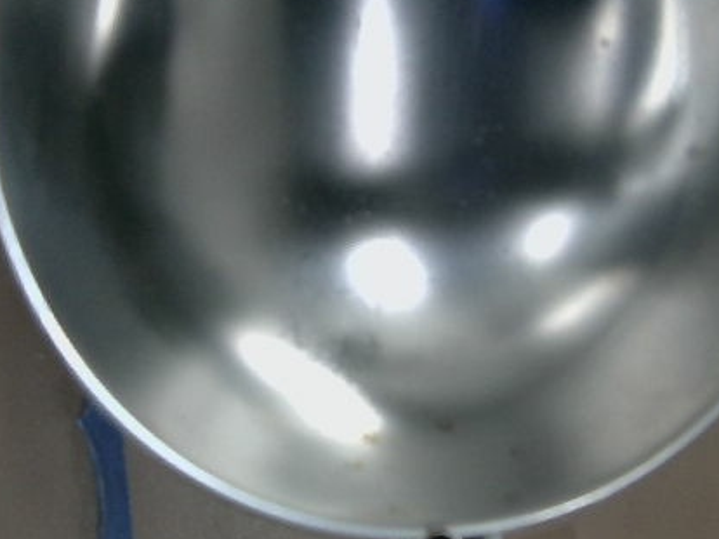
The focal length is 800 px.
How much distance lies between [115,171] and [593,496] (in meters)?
0.08

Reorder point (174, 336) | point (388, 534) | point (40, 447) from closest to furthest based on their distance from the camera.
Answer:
point (388, 534) → point (174, 336) → point (40, 447)

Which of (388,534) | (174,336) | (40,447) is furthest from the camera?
(40,447)

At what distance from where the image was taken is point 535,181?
139mm

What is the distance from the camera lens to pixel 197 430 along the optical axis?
0.11m

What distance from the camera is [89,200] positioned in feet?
0.37

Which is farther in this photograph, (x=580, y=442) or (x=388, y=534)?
(x=580, y=442)

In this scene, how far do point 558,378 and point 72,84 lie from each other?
0.292 feet

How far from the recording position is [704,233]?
13.4cm

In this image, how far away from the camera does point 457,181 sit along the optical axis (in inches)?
5.35

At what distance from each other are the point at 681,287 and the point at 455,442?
4.7 cm

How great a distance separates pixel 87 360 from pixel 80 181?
1.02 inches

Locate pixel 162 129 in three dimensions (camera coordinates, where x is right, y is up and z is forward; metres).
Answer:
(-0.029, 0.021, 0.120)

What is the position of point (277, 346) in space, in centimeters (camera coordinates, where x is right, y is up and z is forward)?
(-1.3, -1.2, 12.6)

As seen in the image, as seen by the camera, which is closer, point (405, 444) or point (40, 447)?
point (405, 444)

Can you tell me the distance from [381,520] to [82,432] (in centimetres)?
11.0

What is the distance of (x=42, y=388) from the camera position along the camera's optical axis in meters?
0.18

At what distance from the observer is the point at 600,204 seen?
5.42 inches

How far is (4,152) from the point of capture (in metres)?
0.10

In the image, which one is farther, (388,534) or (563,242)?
(563,242)

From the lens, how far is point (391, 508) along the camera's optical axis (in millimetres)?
102

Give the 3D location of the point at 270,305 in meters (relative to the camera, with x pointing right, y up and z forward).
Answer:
(-0.014, -0.006, 0.127)
